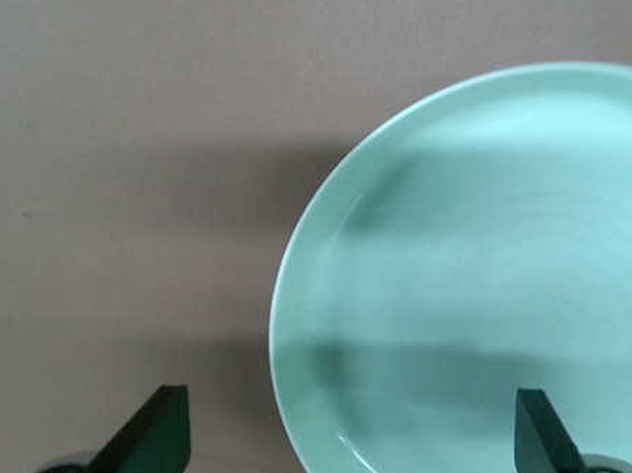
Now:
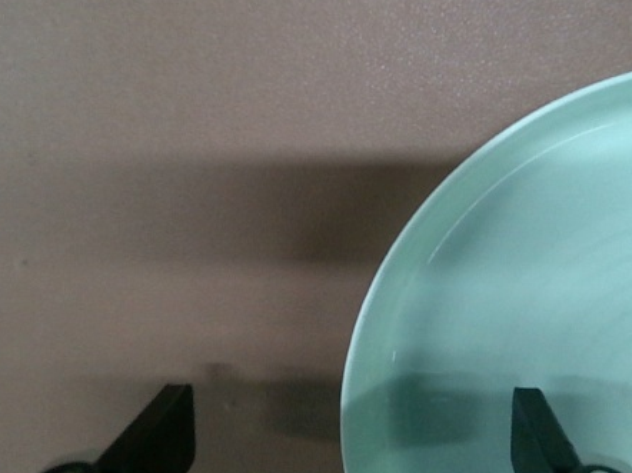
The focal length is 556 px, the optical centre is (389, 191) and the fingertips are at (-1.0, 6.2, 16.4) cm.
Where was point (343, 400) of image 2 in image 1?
[271, 346]
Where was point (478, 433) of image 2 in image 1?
[388, 377]
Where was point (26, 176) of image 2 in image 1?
[26, 144]
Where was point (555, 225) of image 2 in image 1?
[441, 196]
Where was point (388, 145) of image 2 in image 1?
[313, 126]
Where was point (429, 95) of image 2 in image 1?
[348, 85]
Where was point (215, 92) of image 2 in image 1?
[177, 79]
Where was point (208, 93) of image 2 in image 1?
[171, 81]
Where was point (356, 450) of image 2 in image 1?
[287, 388]
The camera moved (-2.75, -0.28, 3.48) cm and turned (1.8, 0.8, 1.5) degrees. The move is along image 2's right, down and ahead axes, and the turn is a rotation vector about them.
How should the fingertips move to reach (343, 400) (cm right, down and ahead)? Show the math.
Match in image 1: (271, 346)
Lens distortion: small
With the camera's turn undone = (271, 346) rotated by (-1.8, -0.8, -1.5) degrees = (266, 369)
Shift in x = 266 - 343 = -77 px
Pixels from centre = 266 - 389 = -123 px
Depth = (focal length · move right - pixels from centre · move ahead) / shift = (556 · (-2.75) - (-123) · 3.48) / (-77) = (-1529 - (-428.04)) / (-77) = -1100.96 / (-77) = 14.3 cm
Right of the camera = (x - centre x) · depth / focal length = (343 - 389) · 14.3 / 556 = -1.2 cm
Down from the camera = (y - centre y) · depth / focal length = (400 - 191) · 14.3 / 556 = 5.4 cm
From the fingertips = (right, down, depth) - fingertips = (-1.2, 5.4, 14.3) - (-1.0, 6.2, 16.4) = (-0.2, -0.8, -2.1) cm
Between the fingers? maybe
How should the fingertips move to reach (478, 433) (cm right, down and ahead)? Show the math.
Match in image 1: (388, 377)
Lens distortion: small
With the camera's turn undone = (388, 377) rotated by (-1.8, -0.8, -1.5) degrees = (385, 397)
Shift in x = 385 - 478 = -93 px
Pixels from centre = 385 - 389 = -4 px
Depth = (focal length · move right - pixels from centre · move ahead) / shift = (556 · (-2.75) - (-4) · 3.48) / (-93) = (-1529 - (-13.92)) / (-93) = -1515.08 / (-93) = 16.3 cm
Right of the camera = (x - centre x) · depth / focal length = (478 - 389) · 16.3 / 556 = 2.6 cm
Down from the camera = (y - centre y) · depth / focal length = (433 - 191) · 16.3 / 556 = 7.1 cm
From the fingertips = (right, down, depth) - fingertips = (2.6, 7.1, 16.3) - (-1.0, 6.2, 16.4) = (3.6, 0.9, -0.1) cm
Between the fingers? maybe
